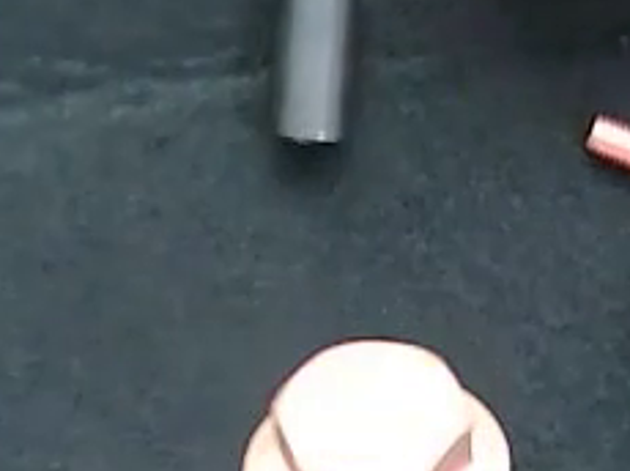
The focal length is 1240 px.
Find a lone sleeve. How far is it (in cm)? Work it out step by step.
Pixel: (310, 58)
Endpoints: (274, 54), (351, 60)
Apparent size = √((351 - 274)² + (60 - 54)²) = 77 px
Real size ≈ 1.7 cm
Depth = focal length · real size / apparent size = 1240 · 1.7 / 77 = 27.4 cm
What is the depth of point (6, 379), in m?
0.277
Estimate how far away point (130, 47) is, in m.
0.276
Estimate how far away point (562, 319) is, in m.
0.292
